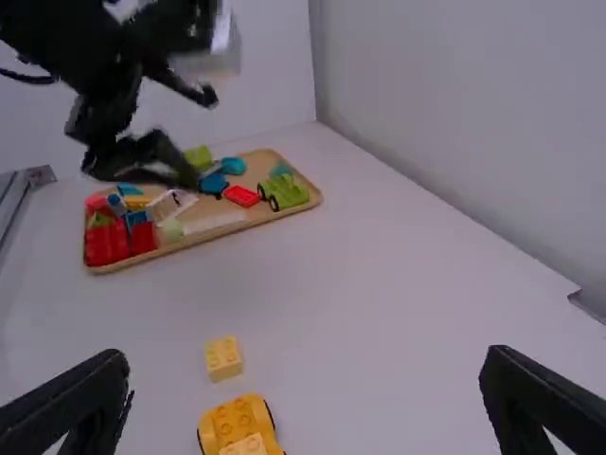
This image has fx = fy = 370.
width of the block at (223, 360): 0.03 m
farther item, the car at (282, 191) vs the block at (223, 360): the car
